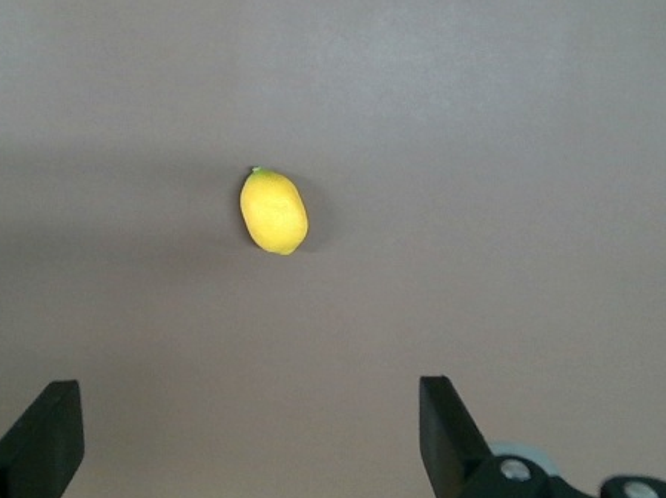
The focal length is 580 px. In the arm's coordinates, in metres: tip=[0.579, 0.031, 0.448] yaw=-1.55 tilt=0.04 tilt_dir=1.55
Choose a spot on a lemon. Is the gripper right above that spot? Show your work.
Lemon: pixel (272, 203)
Spot straight below the gripper: (290, 192)
Offset right in the picture ≈ -0.017 m
Offset up in the picture ≈ -0.011 m
Picture right, in the arm's axes = (cos(yaw), sin(yaw)) = (cos(-1.55), sin(-1.55)) = (0.021, -1.000)
Picture up, in the arm's axes = (-sin(yaw), cos(yaw)) = (1.000, 0.021)
Move = offset right × picture right + offset up × picture up = -0.017 × (0.021, -1.000) + (-0.011) × (1.000, 0.021) = (-0.011, 0.017) m
New position = tip + move = (0.579, 0.031) + (-0.011, 0.017) = (0.568, 0.048) m
Length of the move = √((-0.011)² + 0.017²) = 0.02025 m
Lined up (within 0.02 m)? 0.02025 ≥ 0.02, so no
